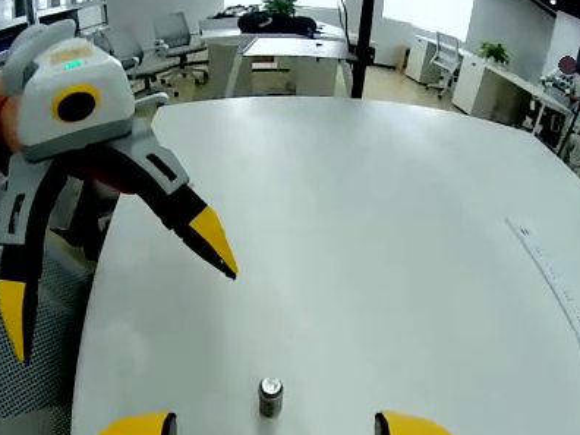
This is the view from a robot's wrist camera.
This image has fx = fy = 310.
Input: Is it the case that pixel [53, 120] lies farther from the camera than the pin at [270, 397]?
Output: no
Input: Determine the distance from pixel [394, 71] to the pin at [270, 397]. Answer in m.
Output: 5.348 m
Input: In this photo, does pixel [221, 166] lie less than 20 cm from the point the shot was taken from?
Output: no
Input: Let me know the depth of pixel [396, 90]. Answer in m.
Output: 3.541 m
